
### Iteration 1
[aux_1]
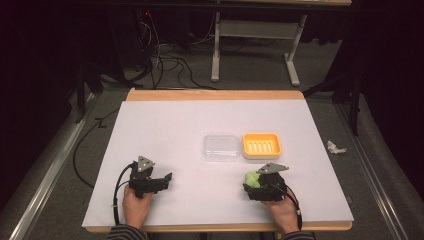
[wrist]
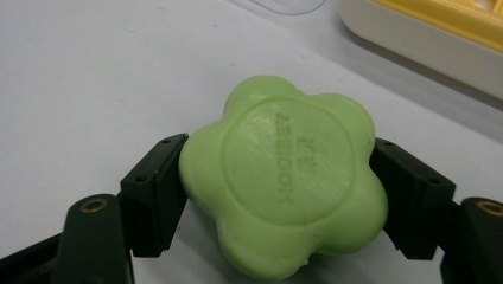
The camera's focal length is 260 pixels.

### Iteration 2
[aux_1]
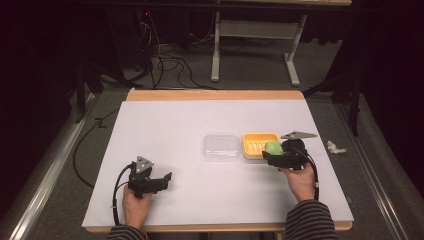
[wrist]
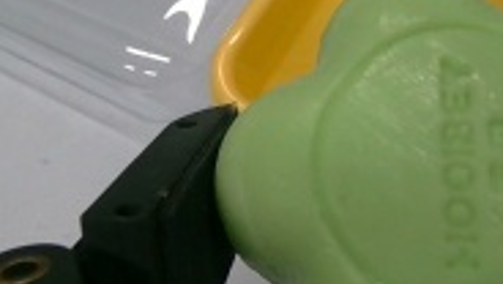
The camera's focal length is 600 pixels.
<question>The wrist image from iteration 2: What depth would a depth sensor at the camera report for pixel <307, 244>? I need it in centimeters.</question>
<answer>6.9</answer>
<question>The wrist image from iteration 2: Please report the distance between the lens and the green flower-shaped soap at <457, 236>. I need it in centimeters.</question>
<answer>6.3</answer>
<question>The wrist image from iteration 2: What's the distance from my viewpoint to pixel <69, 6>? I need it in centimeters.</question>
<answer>24.6</answer>
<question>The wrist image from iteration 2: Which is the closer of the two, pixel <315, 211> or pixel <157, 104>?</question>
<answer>pixel <315, 211></answer>
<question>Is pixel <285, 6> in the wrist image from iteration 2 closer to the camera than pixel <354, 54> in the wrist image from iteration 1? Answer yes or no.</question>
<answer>no</answer>
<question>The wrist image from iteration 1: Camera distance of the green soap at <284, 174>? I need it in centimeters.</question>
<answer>6.6</answer>
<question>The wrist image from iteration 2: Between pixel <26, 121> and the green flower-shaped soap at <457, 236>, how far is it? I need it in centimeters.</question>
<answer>19.0</answer>
